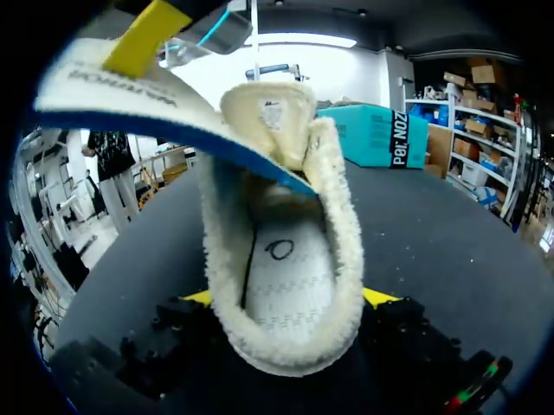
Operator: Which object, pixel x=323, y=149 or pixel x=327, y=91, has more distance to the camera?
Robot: Pixel x=327, y=91
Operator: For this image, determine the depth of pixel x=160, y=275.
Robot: 0.132 m
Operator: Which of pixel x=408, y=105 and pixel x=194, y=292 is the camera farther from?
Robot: Pixel x=408, y=105
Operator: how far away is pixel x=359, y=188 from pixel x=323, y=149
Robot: 0.195 m
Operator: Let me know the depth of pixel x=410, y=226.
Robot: 0.175 m
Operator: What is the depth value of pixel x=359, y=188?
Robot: 0.271 m
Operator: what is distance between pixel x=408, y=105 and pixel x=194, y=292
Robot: 4.180 m
